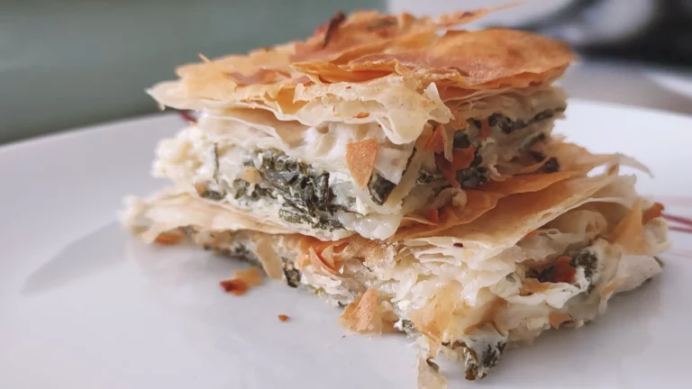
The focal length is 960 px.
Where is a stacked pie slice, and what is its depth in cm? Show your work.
Location: (407, 181)
Edge pixels: (150, 91), (664, 248)
Size in pixels = sqrt((664 - 150)**2 + (248 - 91)**2) = 537 px
Actual size ~ 11.5 cm
Depth = focal length * actual size / size in pixels = 960 * 11.5 / 537 = 20.6 cm
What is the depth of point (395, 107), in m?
0.18
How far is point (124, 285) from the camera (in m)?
0.23
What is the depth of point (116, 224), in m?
0.26
